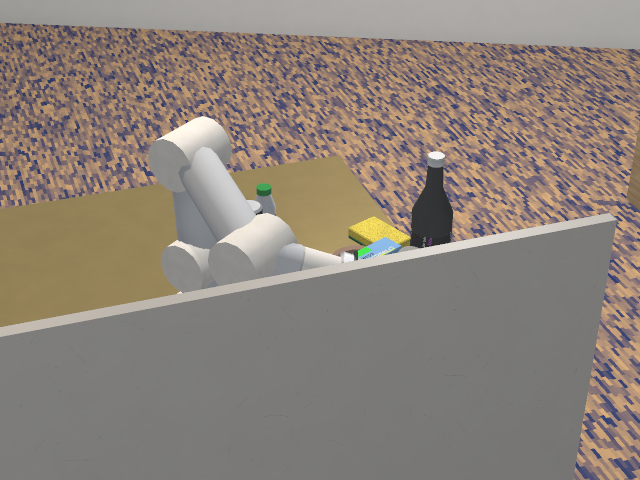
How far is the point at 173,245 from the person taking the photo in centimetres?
201.5

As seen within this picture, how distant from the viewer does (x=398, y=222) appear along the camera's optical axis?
383.8 cm

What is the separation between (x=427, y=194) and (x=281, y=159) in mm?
2168

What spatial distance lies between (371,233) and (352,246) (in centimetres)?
9.9

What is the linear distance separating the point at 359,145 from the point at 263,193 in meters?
2.082

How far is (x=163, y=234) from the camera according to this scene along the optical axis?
239.2 centimetres

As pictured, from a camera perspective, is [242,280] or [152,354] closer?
[152,354]

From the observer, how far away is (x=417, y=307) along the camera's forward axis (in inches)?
61.73

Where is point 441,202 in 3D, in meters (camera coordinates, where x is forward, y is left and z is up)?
(2.081, -0.221, 0.068)

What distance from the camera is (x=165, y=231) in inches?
94.56

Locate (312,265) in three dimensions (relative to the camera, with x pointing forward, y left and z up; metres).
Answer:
(1.773, 0.012, -0.039)

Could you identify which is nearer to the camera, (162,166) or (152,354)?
(152,354)

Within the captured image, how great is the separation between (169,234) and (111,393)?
0.950 m

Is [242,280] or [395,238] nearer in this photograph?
[242,280]

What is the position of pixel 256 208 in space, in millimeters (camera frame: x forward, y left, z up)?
(2220, 123, 61)

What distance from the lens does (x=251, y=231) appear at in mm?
1759

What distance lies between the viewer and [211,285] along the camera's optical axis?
6.766ft

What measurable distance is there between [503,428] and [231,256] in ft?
1.612

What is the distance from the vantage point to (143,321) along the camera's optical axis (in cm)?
142.6

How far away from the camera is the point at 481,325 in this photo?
1626 mm

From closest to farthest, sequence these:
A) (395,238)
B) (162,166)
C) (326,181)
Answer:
(162,166) < (395,238) < (326,181)

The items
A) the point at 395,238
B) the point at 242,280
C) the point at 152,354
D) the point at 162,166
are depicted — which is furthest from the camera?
the point at 395,238

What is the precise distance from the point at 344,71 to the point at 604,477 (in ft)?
8.276
